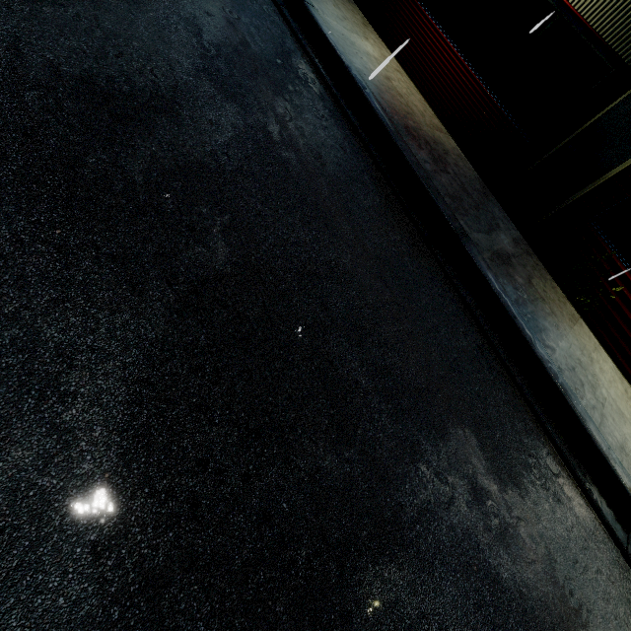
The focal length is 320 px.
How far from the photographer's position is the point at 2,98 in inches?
79.8

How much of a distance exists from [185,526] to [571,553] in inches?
143

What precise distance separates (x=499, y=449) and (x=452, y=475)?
2.84 feet

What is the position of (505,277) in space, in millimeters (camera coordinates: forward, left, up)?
(4699, -2827, 565)

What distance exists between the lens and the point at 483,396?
11.2 feet

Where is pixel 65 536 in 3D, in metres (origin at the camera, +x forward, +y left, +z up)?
(1.30, 1.03, -0.91)

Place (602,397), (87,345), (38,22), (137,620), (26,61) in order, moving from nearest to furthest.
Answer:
(137,620)
(87,345)
(26,61)
(38,22)
(602,397)

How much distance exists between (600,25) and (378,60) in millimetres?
3740

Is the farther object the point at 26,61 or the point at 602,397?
the point at 602,397

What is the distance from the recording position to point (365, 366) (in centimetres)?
268

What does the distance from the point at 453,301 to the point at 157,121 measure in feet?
12.1

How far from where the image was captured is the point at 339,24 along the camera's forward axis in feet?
20.2

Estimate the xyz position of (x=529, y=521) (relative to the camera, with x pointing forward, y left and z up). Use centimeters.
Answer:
(291, -198, -189)

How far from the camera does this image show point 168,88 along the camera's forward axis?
295 cm

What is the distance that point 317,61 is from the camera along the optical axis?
16.9 feet

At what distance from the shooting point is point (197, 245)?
7.61ft

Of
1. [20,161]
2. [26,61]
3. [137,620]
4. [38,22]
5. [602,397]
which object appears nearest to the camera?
[137,620]

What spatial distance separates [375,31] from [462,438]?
390 inches

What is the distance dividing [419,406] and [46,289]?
2778 mm

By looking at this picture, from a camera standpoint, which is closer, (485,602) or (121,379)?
(121,379)

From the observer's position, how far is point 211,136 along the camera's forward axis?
2965mm

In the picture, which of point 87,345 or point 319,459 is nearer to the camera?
point 87,345

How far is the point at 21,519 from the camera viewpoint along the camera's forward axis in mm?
1261
